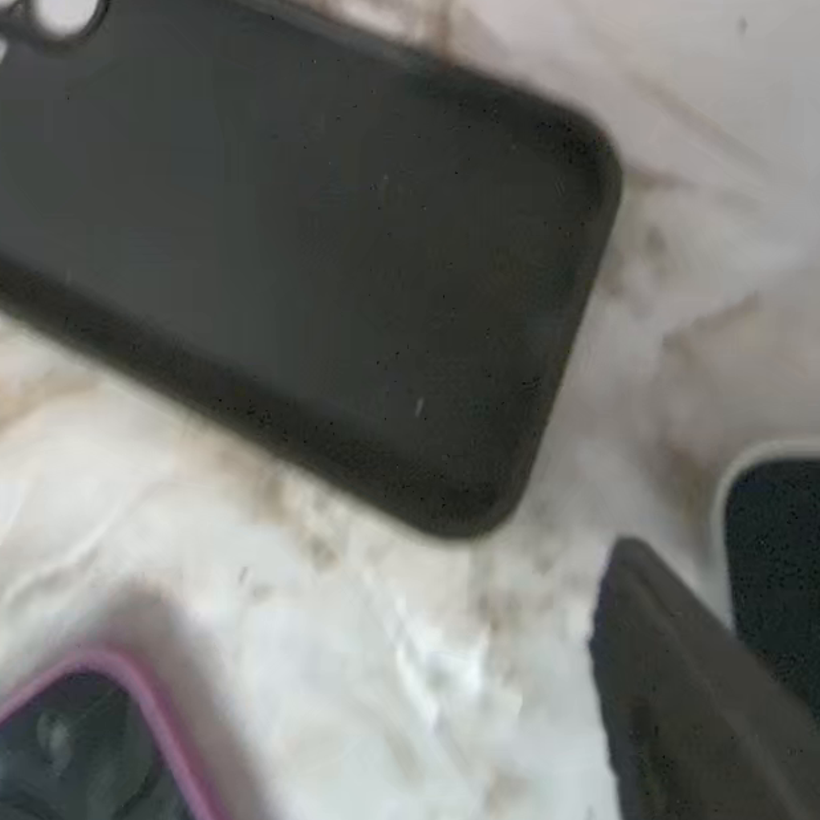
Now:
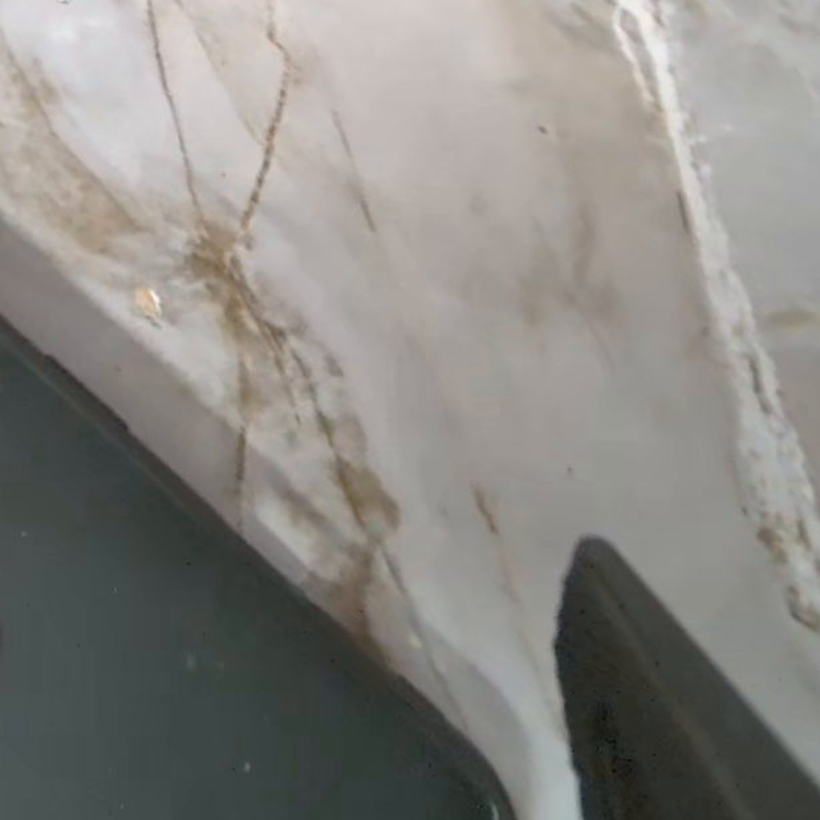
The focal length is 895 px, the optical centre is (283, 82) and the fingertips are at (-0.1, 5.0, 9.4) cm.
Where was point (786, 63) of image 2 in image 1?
out of view
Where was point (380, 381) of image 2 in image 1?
out of view
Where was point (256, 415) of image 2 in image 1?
out of view
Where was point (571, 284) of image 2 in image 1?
out of view
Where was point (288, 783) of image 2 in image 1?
[422, 185]
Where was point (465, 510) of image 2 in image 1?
out of view
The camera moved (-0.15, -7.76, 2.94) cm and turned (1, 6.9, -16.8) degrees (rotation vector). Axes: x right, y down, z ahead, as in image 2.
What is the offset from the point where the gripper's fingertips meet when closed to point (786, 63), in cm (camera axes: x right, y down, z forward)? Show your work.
Match in image 1: out of view, so can't triangulate
Depth by eye ≈ 17.9 cm
Right of the camera = (x - centre x) * depth / focal length = (786 - 283) * 17.9 / 895 = 10.1 cm
Down from the camera = (y - centre y) * depth / focal length = (63 - 82) * 17.9 / 895 = -0.4 cm
From the fingertips = (right, down, depth) - fingertips = (10.1, -0.4, 17.9) - (-0.1, 5.0, 9.4) = (10.2, -5.4, 8.5) cm
Is that point where the fingertips would close? no
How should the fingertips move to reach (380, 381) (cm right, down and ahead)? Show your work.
Match in image 1: out of view, so can't triangulate
Depth by eye ≈ 15.9 cm
Right of the camera ≈ 1.7 cm
Down from the camera ≈ 5.0 cm
From the fingertips = (right, down, depth) - fingertips = (1.7, 5.0, 15.9) - (-0.1, 5.0, 9.4) = (1.8, 0.0, 6.5) cm
Is that point where the fingertips would close? no
